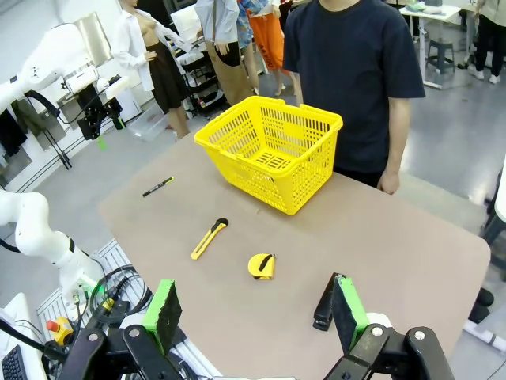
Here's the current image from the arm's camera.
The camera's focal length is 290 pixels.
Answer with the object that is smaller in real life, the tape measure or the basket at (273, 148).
the tape measure
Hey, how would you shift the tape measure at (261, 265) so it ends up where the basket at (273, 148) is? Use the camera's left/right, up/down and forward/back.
right: 48 mm, up: 317 mm and forward: 309 mm
